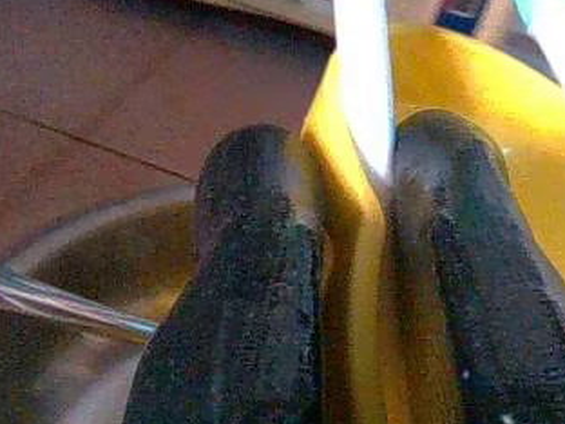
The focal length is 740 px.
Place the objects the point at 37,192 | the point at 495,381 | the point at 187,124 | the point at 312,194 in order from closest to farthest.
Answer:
1. the point at 495,381
2. the point at 312,194
3. the point at 37,192
4. the point at 187,124

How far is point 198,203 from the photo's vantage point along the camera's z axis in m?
0.090

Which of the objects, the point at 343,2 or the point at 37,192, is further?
the point at 37,192

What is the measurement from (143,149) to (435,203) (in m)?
0.177

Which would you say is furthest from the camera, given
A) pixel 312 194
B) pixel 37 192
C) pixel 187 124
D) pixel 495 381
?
pixel 187 124

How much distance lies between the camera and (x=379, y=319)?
3.29 inches

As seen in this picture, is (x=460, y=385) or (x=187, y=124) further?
(x=187, y=124)

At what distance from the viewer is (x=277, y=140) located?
0.298 feet

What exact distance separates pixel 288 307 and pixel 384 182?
0.030 meters

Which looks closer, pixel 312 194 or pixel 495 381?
pixel 495 381

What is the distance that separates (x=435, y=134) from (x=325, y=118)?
1.5 centimetres

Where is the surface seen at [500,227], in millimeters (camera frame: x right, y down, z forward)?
(21, 1, 72)

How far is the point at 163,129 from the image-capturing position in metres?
0.256

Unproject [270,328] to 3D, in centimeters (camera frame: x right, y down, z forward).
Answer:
(-0.1, 1.0, 6.5)

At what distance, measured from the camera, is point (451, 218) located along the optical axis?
75mm

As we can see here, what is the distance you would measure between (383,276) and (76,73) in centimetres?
21.2

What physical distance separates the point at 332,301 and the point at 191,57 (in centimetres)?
23.0

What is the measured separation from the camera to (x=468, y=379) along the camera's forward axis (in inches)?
2.45

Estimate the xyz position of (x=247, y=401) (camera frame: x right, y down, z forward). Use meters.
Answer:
(-0.003, 0.015, 0.060)

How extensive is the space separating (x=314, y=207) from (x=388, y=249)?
0.48 inches

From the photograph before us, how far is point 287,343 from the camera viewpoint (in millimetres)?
65

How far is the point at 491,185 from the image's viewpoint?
0.079 m

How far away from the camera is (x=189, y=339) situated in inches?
2.56
